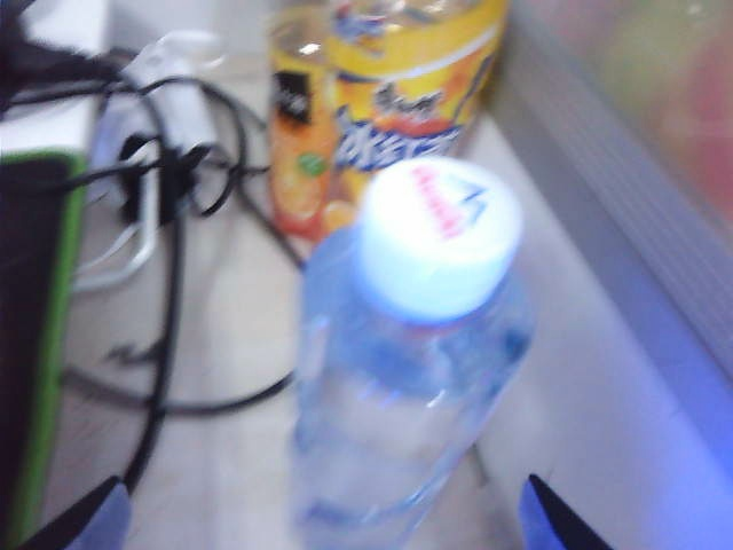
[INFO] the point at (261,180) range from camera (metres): 0.369
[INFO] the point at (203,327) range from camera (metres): 0.288
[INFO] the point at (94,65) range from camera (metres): 0.293
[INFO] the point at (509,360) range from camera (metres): 0.119
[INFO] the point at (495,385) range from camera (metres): 0.118
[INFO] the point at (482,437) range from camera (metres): 0.255
